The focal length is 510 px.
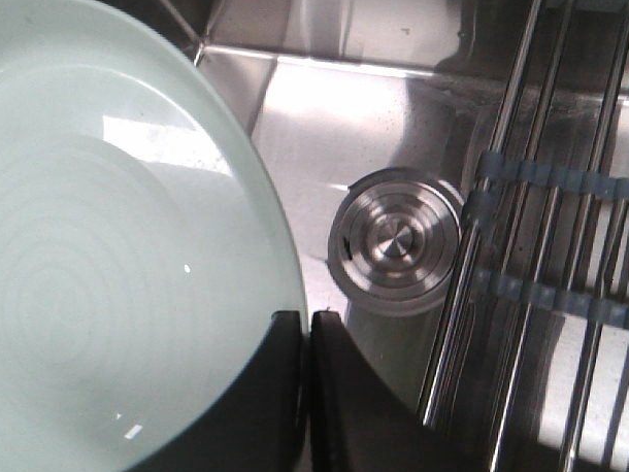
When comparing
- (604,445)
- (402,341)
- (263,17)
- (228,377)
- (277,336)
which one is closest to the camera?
(277,336)

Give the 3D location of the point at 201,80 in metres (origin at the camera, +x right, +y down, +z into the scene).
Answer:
(-0.031, -0.042, 0.140)

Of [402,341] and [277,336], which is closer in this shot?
[277,336]

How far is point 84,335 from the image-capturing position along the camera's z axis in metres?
0.171

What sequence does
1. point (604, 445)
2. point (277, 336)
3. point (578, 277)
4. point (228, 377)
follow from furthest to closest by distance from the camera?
point (604, 445) > point (578, 277) > point (228, 377) > point (277, 336)

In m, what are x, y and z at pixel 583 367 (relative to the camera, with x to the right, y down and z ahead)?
(0.162, 0.079, 0.319)

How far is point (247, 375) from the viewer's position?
0.087 m

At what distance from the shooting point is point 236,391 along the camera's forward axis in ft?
0.270

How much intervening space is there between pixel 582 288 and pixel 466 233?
9.2cm

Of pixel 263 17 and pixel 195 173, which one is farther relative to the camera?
pixel 263 17

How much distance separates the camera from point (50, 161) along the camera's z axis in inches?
6.89

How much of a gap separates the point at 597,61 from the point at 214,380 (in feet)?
1.191

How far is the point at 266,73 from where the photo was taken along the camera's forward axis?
0.554m

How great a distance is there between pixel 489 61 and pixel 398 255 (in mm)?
186

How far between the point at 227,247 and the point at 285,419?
9.0 cm

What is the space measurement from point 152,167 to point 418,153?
35.9cm

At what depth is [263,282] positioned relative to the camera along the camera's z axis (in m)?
0.155

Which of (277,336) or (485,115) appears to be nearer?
(277,336)

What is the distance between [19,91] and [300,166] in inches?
14.09

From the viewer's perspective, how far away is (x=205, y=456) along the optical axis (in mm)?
63

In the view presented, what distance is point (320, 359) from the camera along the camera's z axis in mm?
96

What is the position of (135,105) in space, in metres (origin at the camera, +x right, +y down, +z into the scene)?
(-0.058, -0.042, 0.166)

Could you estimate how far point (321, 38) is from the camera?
1.645ft
